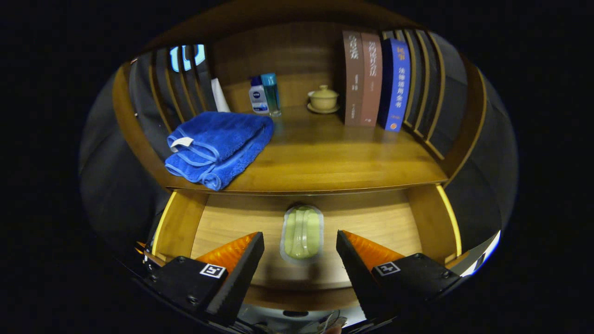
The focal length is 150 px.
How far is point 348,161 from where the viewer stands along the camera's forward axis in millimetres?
234

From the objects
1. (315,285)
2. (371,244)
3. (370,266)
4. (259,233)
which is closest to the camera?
(370,266)

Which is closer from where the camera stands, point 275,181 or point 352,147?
point 275,181

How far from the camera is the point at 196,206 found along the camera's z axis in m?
0.279

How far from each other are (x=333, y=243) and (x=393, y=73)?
1.265 feet

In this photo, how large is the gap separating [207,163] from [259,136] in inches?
4.33

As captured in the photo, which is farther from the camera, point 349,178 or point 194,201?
point 194,201

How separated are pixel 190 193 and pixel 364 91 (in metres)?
0.439

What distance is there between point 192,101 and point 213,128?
166 mm

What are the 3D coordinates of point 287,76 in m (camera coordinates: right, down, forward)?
(-0.037, -0.320, 0.352)

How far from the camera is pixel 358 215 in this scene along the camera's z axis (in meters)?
0.268

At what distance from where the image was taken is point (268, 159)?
255 mm

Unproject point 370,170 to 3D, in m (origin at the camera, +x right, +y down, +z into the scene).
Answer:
(0.108, -0.006, 0.217)

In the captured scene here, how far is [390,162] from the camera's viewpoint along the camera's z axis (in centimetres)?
22.4

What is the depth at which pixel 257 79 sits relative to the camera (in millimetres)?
318

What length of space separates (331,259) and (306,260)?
44 mm

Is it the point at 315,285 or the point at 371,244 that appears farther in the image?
the point at 315,285

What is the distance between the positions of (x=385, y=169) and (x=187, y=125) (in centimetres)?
38.2

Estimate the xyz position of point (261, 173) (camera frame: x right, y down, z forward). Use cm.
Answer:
(-6.2, 0.0, 23.3)

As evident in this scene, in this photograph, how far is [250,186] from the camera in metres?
0.216

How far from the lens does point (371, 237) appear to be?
0.767 ft

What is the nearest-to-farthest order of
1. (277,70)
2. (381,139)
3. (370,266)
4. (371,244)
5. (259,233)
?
(370,266) < (371,244) < (259,233) < (381,139) < (277,70)

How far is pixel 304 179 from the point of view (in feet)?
0.708
